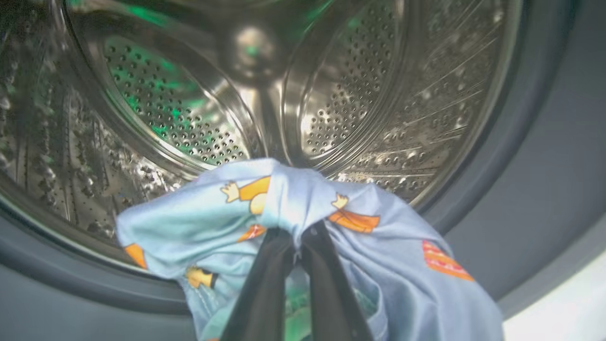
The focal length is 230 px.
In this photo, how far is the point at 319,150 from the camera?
463 mm

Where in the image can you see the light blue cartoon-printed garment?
(236,213)

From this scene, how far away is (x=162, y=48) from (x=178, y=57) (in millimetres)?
24

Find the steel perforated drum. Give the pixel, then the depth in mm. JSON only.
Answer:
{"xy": [179, 104], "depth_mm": 380}

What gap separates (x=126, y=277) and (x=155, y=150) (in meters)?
0.28

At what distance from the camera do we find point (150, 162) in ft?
1.24

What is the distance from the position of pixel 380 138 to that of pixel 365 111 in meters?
0.06

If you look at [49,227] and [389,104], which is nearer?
[49,227]

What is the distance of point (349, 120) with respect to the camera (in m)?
0.44

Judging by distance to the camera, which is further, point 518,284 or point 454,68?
point 454,68

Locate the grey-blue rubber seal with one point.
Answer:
(544,166)

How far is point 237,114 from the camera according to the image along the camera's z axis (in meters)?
0.40

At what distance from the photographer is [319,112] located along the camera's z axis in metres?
0.43

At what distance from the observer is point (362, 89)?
1.380 ft

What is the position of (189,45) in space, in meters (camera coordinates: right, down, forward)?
(-0.165, -0.176, 0.337)

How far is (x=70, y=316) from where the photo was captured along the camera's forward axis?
0.415ft

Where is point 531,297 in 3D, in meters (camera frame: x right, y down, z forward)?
(0.110, 0.064, 0.103)

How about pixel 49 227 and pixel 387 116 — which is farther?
pixel 387 116

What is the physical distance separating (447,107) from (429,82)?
56mm

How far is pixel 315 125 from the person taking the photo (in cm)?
44.3
